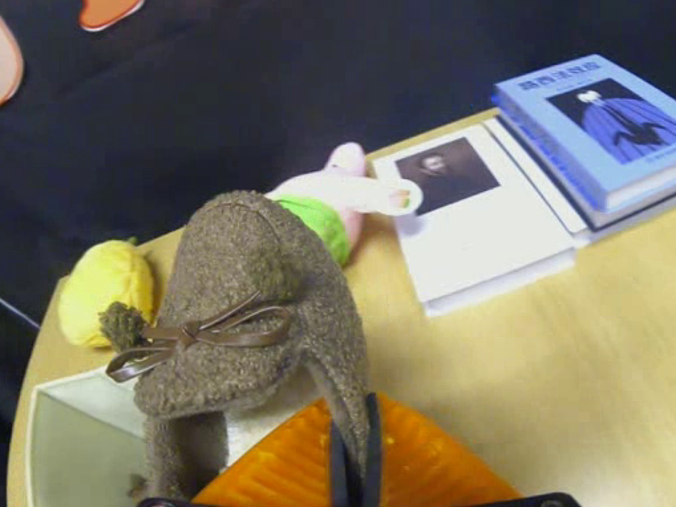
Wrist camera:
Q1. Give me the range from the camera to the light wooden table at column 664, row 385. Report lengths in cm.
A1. About 27.4 centimeters

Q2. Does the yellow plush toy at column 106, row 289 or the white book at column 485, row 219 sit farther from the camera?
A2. The yellow plush toy

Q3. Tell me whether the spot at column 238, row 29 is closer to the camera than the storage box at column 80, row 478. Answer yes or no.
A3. No

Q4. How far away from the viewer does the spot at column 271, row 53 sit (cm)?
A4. About 60.9 centimeters

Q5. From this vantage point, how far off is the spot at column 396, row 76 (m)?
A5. About 0.652 meters

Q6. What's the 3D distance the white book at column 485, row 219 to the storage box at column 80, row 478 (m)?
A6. About 0.509 meters

